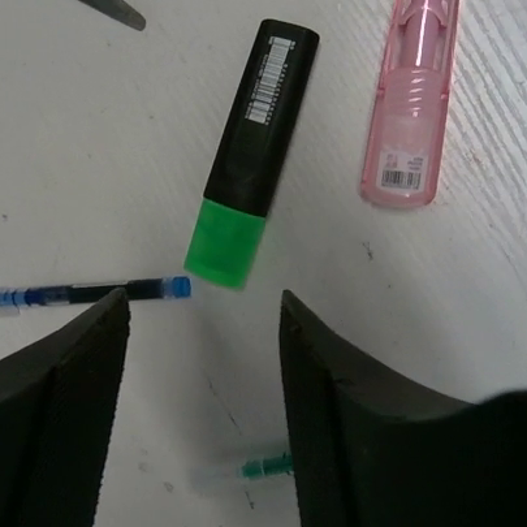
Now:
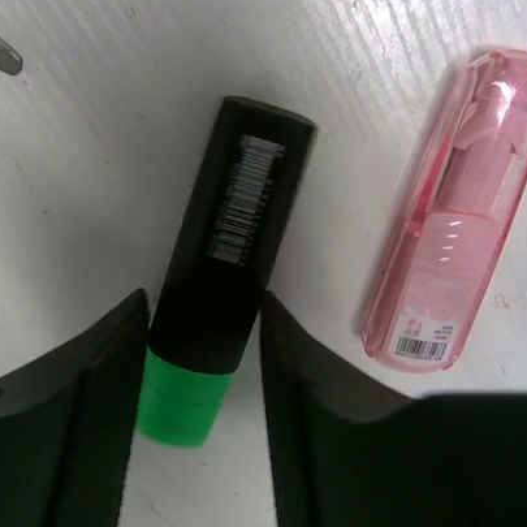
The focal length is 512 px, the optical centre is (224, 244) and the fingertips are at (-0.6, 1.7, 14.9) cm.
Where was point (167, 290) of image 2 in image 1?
[218, 153]
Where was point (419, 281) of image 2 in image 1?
[389, 123]
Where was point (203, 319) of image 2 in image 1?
[244, 165]
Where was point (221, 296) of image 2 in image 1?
[256, 147]
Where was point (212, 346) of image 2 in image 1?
[247, 187]
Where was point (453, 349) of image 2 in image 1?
[428, 182]
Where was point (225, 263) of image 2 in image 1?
[256, 123]
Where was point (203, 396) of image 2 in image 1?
[241, 233]
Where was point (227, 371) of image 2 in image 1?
[260, 214]
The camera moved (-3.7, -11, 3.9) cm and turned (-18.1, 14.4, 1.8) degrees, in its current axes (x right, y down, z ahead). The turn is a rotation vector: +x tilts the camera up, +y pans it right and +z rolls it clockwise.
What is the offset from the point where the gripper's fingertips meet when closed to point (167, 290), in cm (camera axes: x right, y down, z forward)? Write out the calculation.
In image 1: (218, 153)
Lens distortion: small
With the camera's turn undone = (218, 153) rotated by (18.1, -14.4, -1.8) degrees = (70, -36)
Parallax in y = -36 - 290 = -326 px
Pixels from centre = -36 - 244 = -280 px
Depth = (focal length × move down - pixels from centre × move ahead) / parallax = (512 × (-11) - (-280) × 3.9) / (-326) = (-5632 - (-1092)) / (-326) = -4540 / (-326) = 13.9 cm
Right of the camera = (x - centre x) × depth / focal length = (167 - 224) × 13.9 / 512 = -1.5 cm
Down from the camera = (y - centre y) × depth / focal length = (290 - 244) × 13.9 / 512 = 1.2 cm
From the fingertips = (right, down, depth) - fingertips = (-1.5, 1.2, 13.9) - (-0.6, 1.7, 14.9) = (-0.9, -0.5, -1.0) cm
Between the fingers? maybe
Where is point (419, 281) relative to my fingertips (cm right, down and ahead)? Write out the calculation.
In image 1: (389, 123)
Lens distortion: small
With the camera's turn undone = (389, 123) rotated by (18.1, -14.4, -1.8) degrees = (260, -61)
Parallax in y = -61 - 281 = -342 px
Pixels from centre = -61 - 244 = -305 px
Depth = (focal length × move down - pixels from centre × move ahead) / parallax = (512 × (-11) - (-305) × 3.9) / (-342) = (-5632 - (-1189.5)) / (-342) = -4442.5 / (-342) = 13.0 cm
Right of the camera = (x - centre x) × depth / focal length = (419 - 224) × 13.0 / 512 = 5.0 cm
Down from the camera = (y - centre y) × depth / focal length = (281 - 244) × 13.0 / 512 = 0.9 cm
From the fingertips = (right, down, depth) - fingertips = (5.0, 0.9, 13.0) - (-0.6, 1.7, 14.9) = (5.6, -0.8, -1.9) cm
Between the fingers? no
